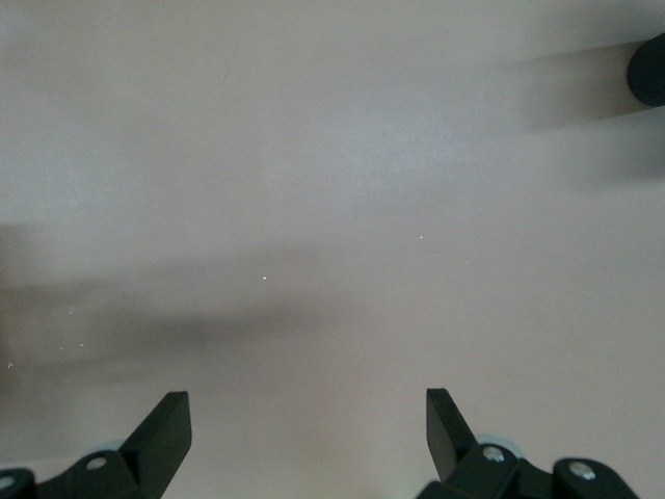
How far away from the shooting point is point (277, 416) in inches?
25.76

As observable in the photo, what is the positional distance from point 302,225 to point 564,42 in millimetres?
457

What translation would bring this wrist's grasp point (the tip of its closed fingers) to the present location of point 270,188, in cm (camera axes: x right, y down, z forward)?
(-8.5, -15.3, 43.7)

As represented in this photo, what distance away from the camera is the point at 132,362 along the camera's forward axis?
0.641m

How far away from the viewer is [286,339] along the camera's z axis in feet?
2.082

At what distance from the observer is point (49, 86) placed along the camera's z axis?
0.578 meters

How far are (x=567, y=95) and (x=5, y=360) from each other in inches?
37.72

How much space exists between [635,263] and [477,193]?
271 mm

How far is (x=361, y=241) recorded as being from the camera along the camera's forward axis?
0.612 m

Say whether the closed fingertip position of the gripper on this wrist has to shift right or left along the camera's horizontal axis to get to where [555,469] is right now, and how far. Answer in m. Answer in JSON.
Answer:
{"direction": "right", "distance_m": 0.067}

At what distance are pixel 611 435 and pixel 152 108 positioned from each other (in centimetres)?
88.9

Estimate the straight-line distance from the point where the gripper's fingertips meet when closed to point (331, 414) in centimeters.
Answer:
53.1

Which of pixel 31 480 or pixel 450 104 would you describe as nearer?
pixel 31 480

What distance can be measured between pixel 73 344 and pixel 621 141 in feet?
2.944

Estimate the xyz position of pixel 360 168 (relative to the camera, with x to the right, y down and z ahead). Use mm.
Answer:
(37, -122, 596)

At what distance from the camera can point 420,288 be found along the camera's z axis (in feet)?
2.039

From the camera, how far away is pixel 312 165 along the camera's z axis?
59.6 centimetres

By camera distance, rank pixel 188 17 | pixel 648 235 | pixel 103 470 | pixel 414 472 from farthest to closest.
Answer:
1. pixel 414 472
2. pixel 648 235
3. pixel 188 17
4. pixel 103 470

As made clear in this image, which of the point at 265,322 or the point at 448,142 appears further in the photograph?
the point at 265,322

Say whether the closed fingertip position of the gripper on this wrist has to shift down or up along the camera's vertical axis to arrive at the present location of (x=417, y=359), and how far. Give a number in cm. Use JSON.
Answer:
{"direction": "down", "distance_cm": 11.2}

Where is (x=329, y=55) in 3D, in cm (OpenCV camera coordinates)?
(-0.7, -27.9, 57.2)

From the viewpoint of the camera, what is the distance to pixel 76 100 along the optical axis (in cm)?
58.1

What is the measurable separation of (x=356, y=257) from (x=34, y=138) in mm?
510

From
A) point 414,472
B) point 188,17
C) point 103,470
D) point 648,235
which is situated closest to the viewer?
point 103,470

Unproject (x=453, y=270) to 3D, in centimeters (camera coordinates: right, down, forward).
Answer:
(18.2, 3.0, 61.7)

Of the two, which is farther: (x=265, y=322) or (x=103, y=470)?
(x=265, y=322)

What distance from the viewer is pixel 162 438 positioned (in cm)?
12.6
